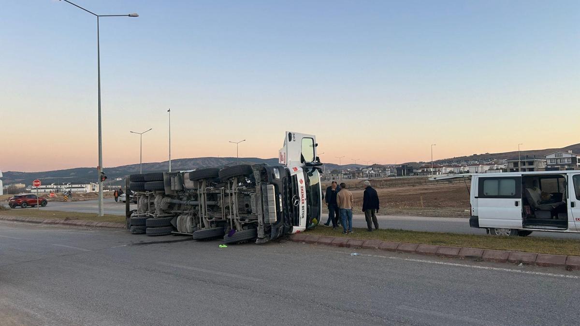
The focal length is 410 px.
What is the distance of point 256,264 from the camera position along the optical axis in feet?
27.6

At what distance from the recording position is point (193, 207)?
42.6ft

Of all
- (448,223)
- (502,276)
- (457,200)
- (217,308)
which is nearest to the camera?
(217,308)

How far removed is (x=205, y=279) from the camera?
7.27m

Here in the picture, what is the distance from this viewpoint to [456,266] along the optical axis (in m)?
7.52

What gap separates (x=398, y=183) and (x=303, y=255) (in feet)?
225

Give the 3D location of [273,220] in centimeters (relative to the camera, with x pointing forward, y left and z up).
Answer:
(1061, 43, -151)

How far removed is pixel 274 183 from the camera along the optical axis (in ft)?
35.5

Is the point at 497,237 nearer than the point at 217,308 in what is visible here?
No

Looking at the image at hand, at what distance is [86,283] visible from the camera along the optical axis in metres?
7.32

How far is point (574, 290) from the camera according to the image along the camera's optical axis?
5.85 metres

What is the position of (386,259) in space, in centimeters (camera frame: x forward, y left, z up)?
(840, -198, -199)

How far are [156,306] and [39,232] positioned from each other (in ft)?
43.6

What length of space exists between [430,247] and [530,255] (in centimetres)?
188

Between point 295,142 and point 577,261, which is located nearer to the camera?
point 577,261

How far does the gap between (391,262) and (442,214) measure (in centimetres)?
1305

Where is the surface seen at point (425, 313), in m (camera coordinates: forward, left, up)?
(5.11, -1.69, -1.89)

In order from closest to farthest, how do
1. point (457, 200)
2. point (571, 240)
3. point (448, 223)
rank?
point (571, 240) < point (448, 223) < point (457, 200)

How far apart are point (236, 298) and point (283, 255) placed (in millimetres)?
3273

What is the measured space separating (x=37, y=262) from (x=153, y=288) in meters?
4.59

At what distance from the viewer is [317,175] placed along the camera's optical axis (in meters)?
12.6

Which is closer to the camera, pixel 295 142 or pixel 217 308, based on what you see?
pixel 217 308

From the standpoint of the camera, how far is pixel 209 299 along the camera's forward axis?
19.9 feet
